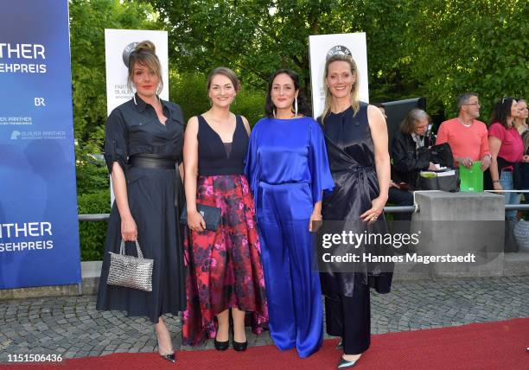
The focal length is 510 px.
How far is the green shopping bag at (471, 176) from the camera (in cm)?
584.0
